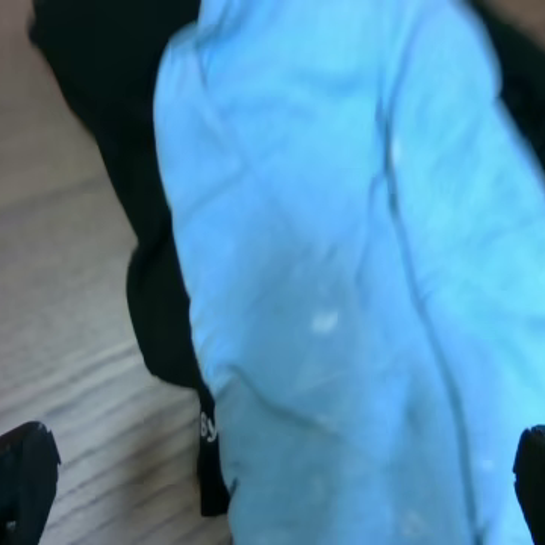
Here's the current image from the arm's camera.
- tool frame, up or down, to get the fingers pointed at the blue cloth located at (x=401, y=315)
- Down
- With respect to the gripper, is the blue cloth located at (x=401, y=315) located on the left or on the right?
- Right!
